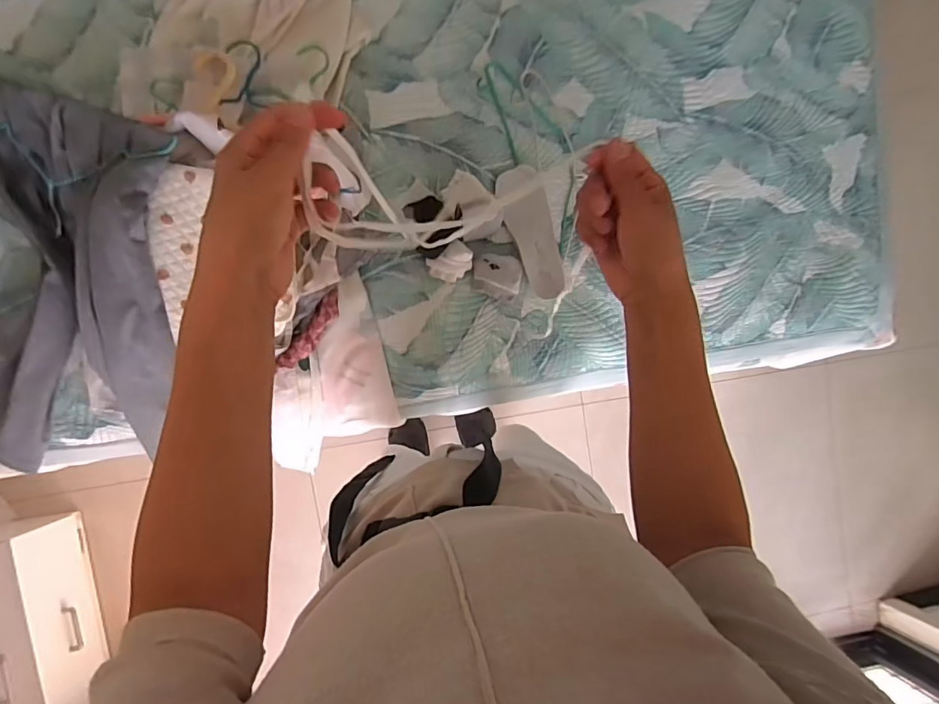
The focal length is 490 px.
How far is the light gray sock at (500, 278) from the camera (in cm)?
92.6
